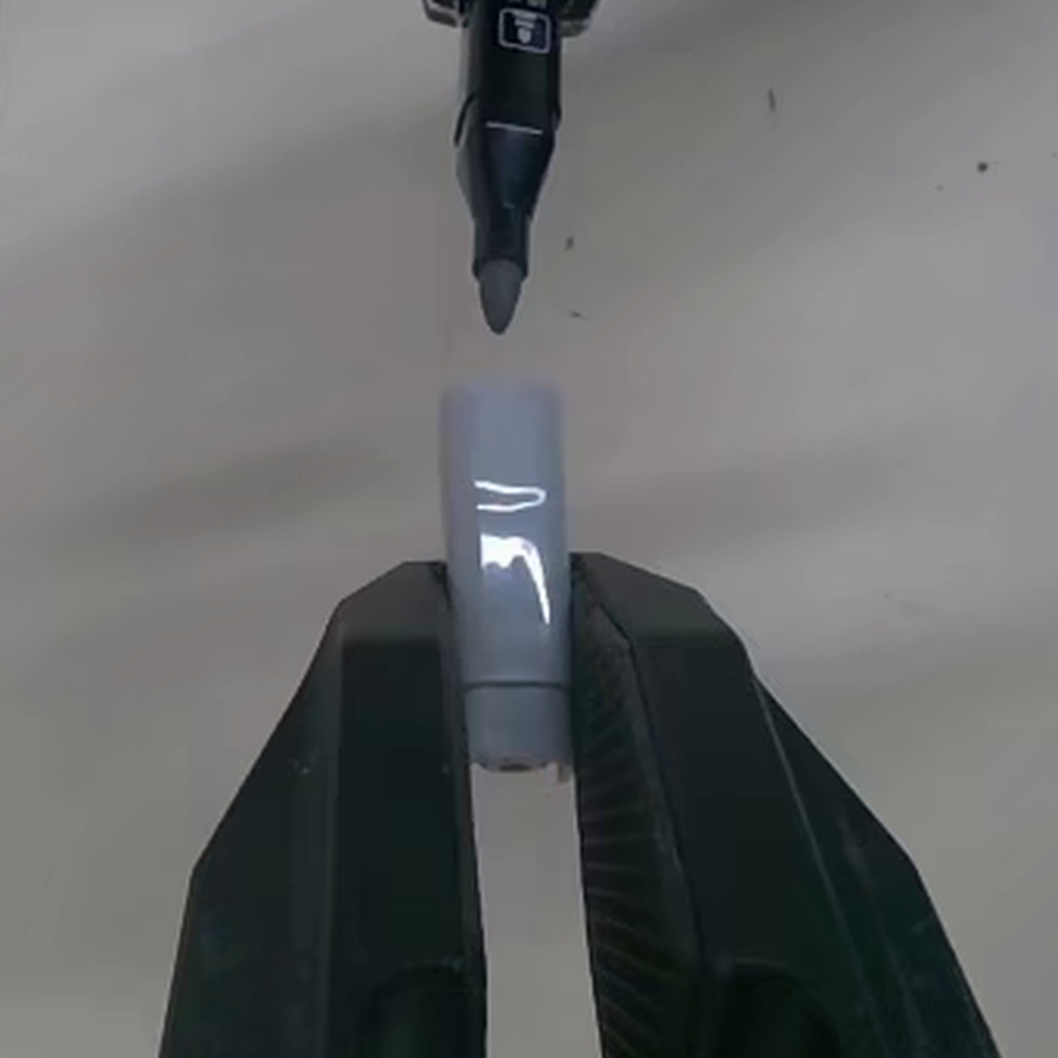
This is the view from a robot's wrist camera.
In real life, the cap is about 0.03 meters long.
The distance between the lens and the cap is 0.09 meters.
